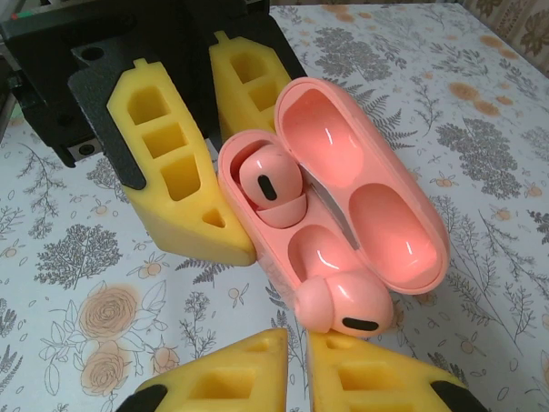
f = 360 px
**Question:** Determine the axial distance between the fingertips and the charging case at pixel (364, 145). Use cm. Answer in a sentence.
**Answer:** The gripper's remaining advance to be level with the charging case at pixel (364, 145) is 1.0 centimeters.

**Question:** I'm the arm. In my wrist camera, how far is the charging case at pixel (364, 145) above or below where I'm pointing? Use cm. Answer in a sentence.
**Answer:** In the eye-in-hand camera, the up/down gap between the gripper's aim and the charging case at pixel (364, 145) is 5.0 centimeters up.

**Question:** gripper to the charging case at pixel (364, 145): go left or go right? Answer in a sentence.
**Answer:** Compared with the jaws, the charging case at pixel (364, 145) is off to the right.

